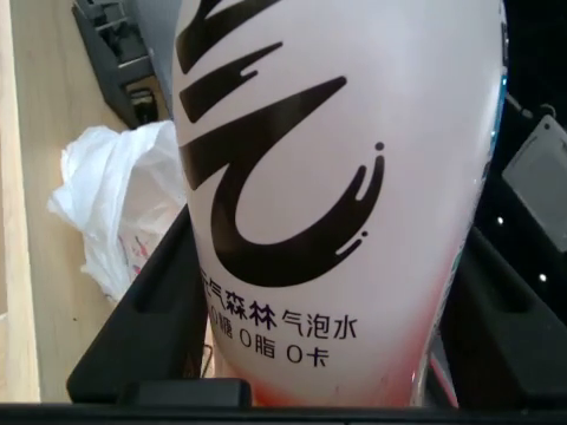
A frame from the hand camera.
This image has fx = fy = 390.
<question>how far is pixel (26, 373) from pixel (15, 345) in real life
Give it in centimeters. Use a full sentence.</question>
<answer>In the real scene, pixel (15, 345) and pixel (26, 373) are separated by 2.1 centimeters, point to point.</answer>
<question>Can you tell how far pixel (15, 345) is from the camera, in centimeters? Tell me briefly.</question>
<answer>The camera's distance to pixel (15, 345) comes out to 26.3 centimeters.</answer>
<question>I'd like the distance from the camera to pixel (26, 373). Give it in centimeters. Tell me briefly.</question>
<answer>Looking through the camera, pixel (26, 373) is about 25.8 centimeters away.</answer>
